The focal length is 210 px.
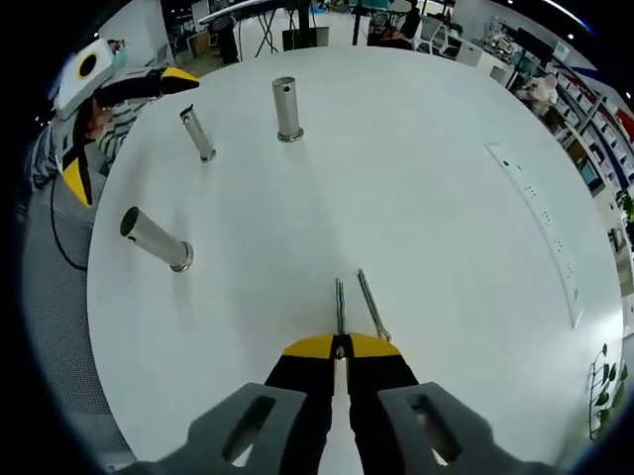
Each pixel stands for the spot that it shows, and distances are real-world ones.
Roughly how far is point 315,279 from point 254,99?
0.874ft

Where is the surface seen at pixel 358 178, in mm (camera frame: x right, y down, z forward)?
(25, -56, 177)

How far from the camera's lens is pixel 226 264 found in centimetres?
14.3

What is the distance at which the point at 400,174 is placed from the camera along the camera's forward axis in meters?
0.181

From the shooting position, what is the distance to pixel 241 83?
26.3cm

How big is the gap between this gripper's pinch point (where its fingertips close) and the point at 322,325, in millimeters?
12

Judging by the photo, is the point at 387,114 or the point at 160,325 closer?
the point at 160,325

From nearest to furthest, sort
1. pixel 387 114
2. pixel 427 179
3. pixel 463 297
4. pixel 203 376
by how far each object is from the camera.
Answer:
1. pixel 203 376
2. pixel 463 297
3. pixel 427 179
4. pixel 387 114

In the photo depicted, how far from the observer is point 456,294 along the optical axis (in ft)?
0.455

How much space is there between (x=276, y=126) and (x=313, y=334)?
213mm

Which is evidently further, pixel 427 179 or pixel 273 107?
pixel 273 107

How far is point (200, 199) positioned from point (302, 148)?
0.109 meters

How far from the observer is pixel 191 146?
0.196m

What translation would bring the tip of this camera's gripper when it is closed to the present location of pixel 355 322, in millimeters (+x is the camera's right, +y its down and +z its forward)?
(13, -9, 6)

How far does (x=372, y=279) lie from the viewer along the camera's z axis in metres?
0.143

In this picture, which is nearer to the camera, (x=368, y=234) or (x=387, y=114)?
(x=368, y=234)

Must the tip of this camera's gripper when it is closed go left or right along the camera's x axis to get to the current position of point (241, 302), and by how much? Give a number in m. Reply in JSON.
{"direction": "left", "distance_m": 0.065}

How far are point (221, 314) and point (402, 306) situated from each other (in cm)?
12.8

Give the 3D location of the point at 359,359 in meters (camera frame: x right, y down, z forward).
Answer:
(0.013, 0.050, 0.079)

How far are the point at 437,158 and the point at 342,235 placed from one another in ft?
0.469

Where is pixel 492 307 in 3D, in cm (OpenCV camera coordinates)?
(14.0, 5.6, 13.3)

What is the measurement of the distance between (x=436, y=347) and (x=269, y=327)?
0.118 meters

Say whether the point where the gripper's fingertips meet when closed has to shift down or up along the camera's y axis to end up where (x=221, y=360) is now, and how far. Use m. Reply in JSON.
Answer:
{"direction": "down", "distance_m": 0.021}

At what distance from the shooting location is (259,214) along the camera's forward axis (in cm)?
16.0

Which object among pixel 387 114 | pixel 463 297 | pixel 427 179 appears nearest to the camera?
pixel 463 297

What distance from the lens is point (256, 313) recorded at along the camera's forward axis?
131 mm

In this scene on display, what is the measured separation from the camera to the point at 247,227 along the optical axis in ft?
0.511
